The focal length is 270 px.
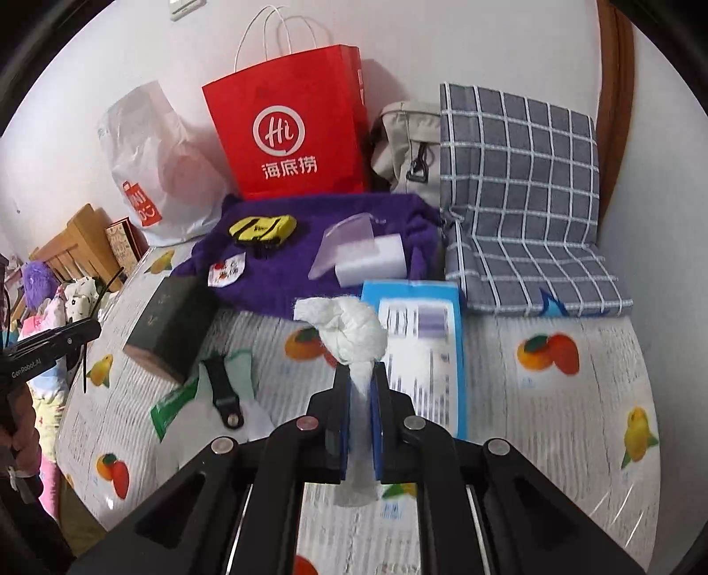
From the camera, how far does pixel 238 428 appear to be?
8.93 inches

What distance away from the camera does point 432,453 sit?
0.208 feet

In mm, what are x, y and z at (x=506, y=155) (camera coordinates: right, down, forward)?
(187, -186, 276)

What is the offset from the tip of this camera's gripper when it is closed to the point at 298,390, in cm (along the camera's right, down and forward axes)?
(-6.2, 5.3, 12.7)

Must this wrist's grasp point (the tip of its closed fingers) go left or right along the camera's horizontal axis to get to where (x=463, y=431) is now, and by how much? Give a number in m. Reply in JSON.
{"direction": "right", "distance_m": 0.070}

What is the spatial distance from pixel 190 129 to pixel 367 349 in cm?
63.3

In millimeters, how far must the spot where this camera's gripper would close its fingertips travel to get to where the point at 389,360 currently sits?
76

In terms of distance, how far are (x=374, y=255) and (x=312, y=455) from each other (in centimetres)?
25.7

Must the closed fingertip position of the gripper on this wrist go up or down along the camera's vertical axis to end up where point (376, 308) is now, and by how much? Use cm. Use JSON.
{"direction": "up", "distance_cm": 3.0}

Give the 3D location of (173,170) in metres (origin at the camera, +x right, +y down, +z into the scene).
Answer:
(-0.313, -0.218, 0.340)

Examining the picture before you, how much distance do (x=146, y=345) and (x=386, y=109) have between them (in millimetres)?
443

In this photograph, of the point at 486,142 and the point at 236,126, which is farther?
the point at 236,126

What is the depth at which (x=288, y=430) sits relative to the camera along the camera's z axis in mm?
72

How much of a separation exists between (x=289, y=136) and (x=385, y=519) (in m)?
0.477

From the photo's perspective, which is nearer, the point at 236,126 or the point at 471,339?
the point at 471,339

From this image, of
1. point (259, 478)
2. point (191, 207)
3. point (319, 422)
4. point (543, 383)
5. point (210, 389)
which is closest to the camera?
point (259, 478)

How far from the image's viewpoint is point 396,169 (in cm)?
38.8

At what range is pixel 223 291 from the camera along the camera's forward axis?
1.013 ft

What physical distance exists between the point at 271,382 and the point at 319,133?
34.0cm

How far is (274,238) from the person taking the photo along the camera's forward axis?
368 millimetres

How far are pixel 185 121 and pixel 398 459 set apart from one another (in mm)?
687

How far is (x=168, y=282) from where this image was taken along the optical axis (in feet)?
0.957

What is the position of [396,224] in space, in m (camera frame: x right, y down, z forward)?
(0.053, -0.109, 0.378)

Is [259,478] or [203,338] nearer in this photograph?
[259,478]

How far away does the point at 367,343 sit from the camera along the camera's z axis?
5.02 inches

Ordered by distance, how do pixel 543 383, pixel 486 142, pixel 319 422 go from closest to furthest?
1. pixel 319 422
2. pixel 543 383
3. pixel 486 142

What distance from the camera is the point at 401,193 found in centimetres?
39.7
